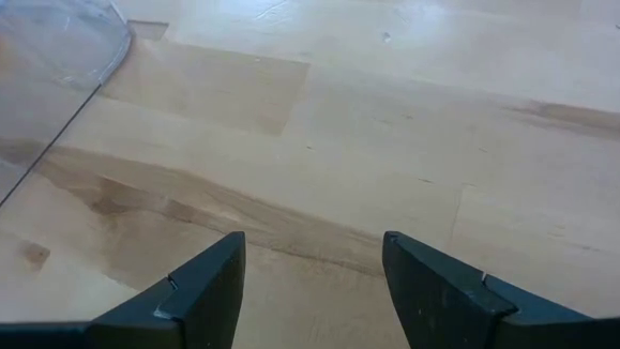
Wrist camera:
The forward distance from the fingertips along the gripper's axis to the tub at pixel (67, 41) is 15.0 cm.
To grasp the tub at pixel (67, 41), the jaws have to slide left.
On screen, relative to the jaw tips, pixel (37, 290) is lower.
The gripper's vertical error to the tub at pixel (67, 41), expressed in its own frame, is 6.9 cm up.
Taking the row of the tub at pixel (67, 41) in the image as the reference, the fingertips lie below it.
